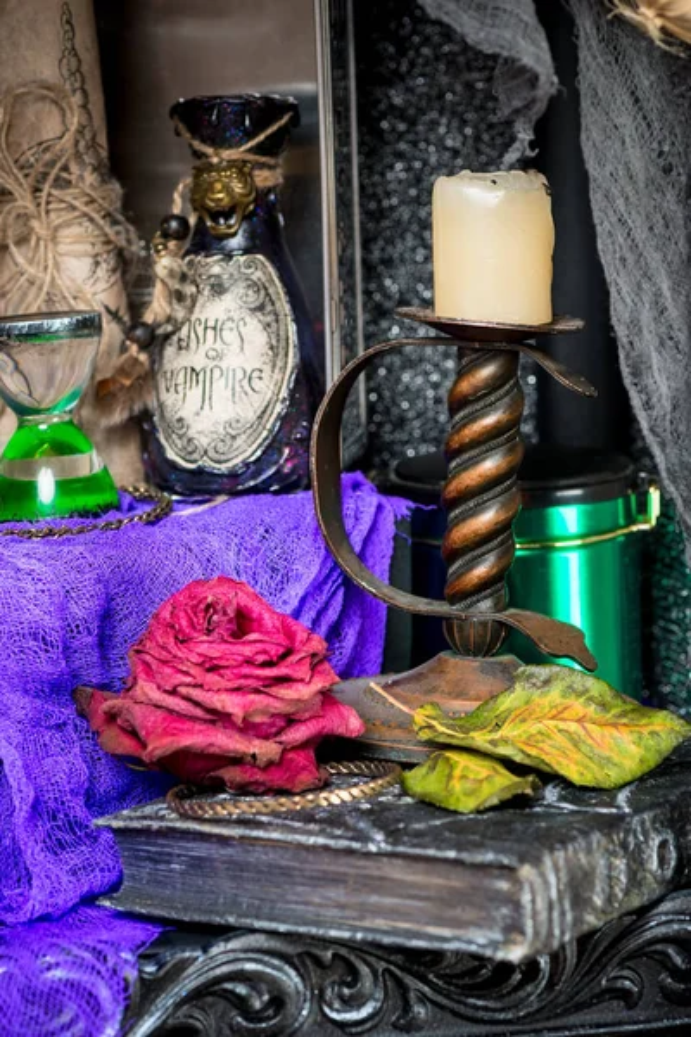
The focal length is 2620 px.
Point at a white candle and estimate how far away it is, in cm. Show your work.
Location: (493, 248)
Edge pixels: (488, 173), (498, 322)
Size in pixels = √((498 - 488)² + (322 - 173)²) = 149 px
True size ≈ 5.4 cm
Depth = focal length × true size / size in pixels = 2620 × 5.4 / 149 = 95.0 cm
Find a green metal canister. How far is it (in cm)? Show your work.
Location: (584, 553)
Edge pixels: (570, 451), (608, 683)
Size in pixels = √((608 - 570)² + (683 - 451)²) = 235 px
True size ≈ 10.1 cm
Depth = focal length × true size / size in pixels = 2620 × 10.1 / 235 = 112.6 cm
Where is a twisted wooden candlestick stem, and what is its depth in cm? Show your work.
Location: (481, 493)
Edge pixels: (474, 655), (488, 351)
Size in pixels = √((488 - 474)² + (655 - 351)²) = 304 px
True size ≈ 11.1 cm
Depth = focal length × true size / size in pixels = 2620 × 11.1 / 304 = 95.7 cm
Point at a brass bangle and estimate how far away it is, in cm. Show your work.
Location: (287, 802)
Edge pixels: (175, 811), (398, 778)
Size in pixels = √((398 - 175)² + (811 - 778)²) = 225 px
True size ≈ 7.7 cm
Depth = focal length × true size / size in pixels = 2620 × 7.7 / 225 = 89.7 cm
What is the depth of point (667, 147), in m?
1.06
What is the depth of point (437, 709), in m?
0.93
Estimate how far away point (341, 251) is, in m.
1.16
